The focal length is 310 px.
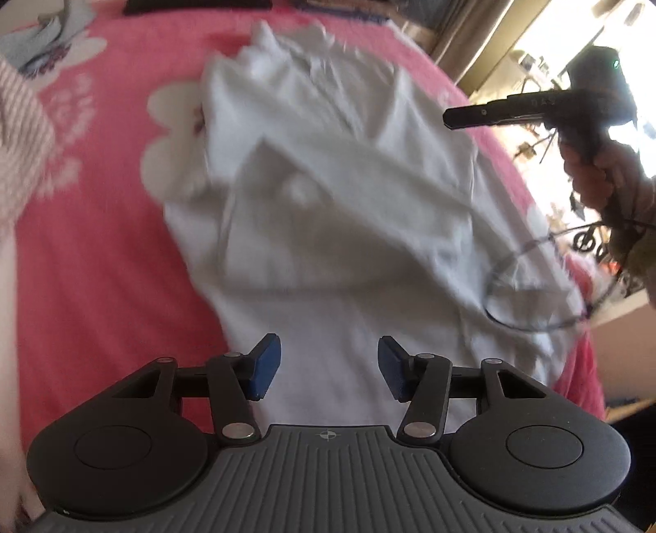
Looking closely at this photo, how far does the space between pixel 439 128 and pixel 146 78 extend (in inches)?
15.12

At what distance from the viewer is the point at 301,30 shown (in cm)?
38.9

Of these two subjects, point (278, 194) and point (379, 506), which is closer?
point (379, 506)

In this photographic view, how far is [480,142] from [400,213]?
0.265m

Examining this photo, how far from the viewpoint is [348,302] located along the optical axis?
221mm

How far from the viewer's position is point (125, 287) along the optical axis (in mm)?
173

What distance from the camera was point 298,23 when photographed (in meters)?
0.434

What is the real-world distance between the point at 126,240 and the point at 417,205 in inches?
10.42

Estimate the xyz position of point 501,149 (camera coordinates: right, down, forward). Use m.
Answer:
(0.299, -0.202, 0.444)

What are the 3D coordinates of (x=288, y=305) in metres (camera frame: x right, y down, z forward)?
(-0.029, 0.028, 0.209)

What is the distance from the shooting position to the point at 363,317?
218mm

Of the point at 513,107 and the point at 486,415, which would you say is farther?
the point at 513,107

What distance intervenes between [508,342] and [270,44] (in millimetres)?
467

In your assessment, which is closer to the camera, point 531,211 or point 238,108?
point 238,108

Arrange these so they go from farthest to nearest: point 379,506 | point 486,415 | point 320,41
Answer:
point 320,41 → point 486,415 → point 379,506

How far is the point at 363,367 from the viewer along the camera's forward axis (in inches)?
7.90

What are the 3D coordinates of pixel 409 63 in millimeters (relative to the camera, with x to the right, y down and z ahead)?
(151, -385, 476)

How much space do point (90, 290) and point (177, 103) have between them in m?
0.209

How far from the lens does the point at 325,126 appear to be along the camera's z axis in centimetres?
30.4

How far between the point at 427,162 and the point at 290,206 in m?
0.186

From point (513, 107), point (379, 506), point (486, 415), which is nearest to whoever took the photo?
point (379, 506)

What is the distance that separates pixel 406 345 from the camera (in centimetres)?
22.2

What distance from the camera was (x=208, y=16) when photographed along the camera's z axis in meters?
0.368
